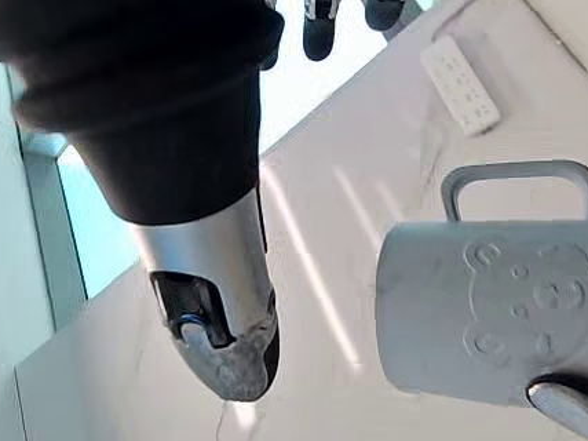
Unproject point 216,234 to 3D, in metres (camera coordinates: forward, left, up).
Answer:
(0.059, 0.011, -0.002)

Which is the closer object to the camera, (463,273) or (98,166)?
(98,166)

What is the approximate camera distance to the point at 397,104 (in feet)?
2.371

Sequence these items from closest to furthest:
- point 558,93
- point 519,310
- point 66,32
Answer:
point 66,32
point 519,310
point 558,93

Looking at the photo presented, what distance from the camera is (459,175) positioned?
23.4 centimetres

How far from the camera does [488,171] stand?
24.6cm

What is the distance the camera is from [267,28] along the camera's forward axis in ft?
0.162

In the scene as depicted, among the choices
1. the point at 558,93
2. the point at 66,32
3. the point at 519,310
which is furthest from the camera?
the point at 558,93

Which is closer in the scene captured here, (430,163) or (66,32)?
(66,32)

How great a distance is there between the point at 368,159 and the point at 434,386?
628mm

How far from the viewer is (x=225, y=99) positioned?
4.9 cm

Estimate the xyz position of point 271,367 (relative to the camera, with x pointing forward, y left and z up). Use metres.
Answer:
(0.076, 0.004, -0.026)

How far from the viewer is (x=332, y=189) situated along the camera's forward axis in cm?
76.6

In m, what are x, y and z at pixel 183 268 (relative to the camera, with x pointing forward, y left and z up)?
(0.061, 0.016, -0.007)

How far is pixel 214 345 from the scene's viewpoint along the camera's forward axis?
68 mm

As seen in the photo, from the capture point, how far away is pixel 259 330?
0.071 m

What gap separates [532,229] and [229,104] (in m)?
0.113

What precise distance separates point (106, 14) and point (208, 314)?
44 mm

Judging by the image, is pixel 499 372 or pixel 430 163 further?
pixel 430 163

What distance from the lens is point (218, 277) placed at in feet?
0.206

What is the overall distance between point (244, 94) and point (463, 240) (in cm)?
10.4

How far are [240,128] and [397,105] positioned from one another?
2.347 ft
